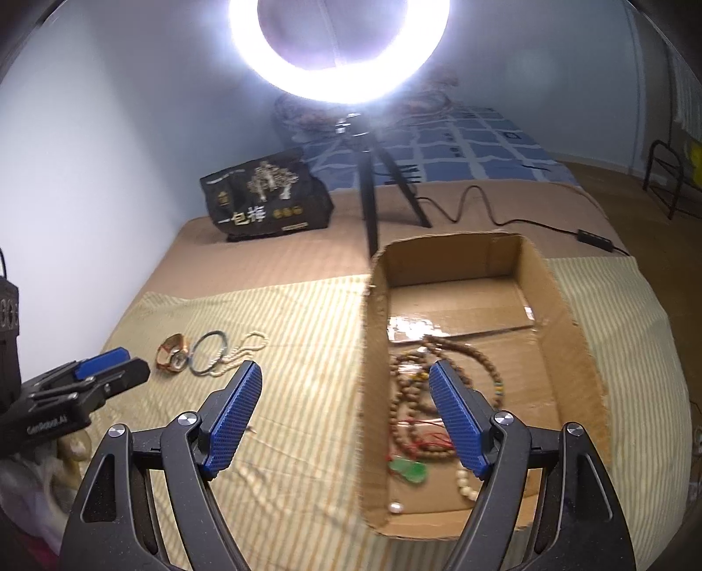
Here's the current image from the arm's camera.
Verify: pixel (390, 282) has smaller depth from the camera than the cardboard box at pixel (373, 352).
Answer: No.
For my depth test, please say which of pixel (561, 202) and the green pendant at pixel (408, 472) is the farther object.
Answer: Pixel (561, 202).
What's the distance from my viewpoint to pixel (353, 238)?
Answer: Roughly 42.3 cm.
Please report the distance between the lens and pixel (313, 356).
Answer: Roughly 28.5 cm.
